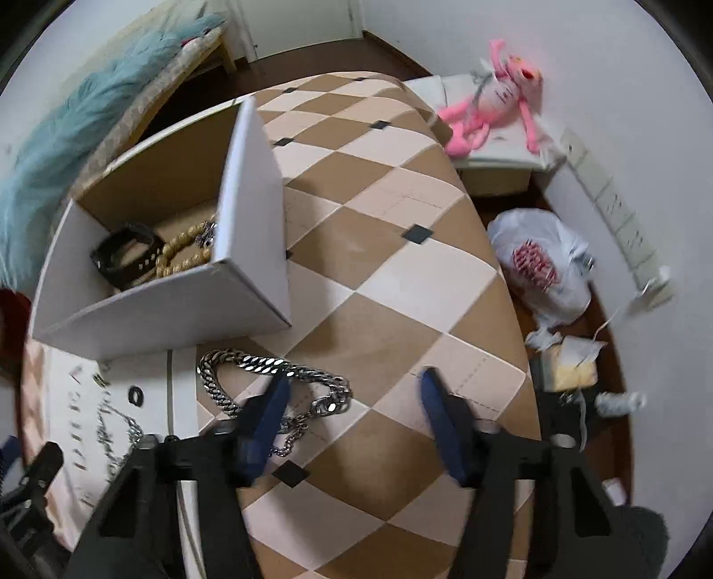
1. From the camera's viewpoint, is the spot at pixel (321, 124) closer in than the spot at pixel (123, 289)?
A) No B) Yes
A
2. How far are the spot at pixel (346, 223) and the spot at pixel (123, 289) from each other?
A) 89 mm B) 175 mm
B
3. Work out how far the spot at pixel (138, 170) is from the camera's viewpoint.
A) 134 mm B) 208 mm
A
